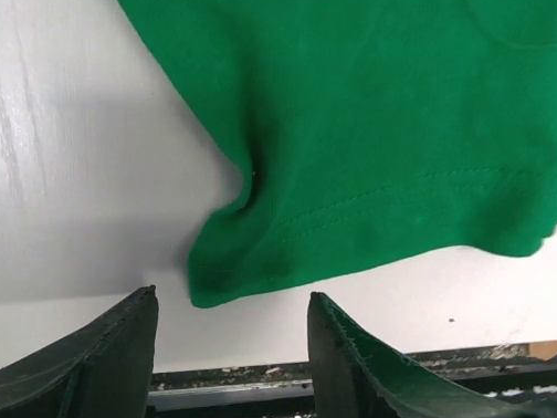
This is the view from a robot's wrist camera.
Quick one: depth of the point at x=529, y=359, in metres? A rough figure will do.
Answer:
0.25 m.
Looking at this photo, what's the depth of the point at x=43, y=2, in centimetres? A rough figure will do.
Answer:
11 cm.
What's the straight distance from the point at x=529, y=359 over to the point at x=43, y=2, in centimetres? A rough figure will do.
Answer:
26 cm.
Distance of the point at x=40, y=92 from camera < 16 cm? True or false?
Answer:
True.
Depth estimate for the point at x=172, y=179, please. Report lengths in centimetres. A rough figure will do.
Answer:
14 cm.
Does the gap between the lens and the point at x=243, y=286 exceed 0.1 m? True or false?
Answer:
True.
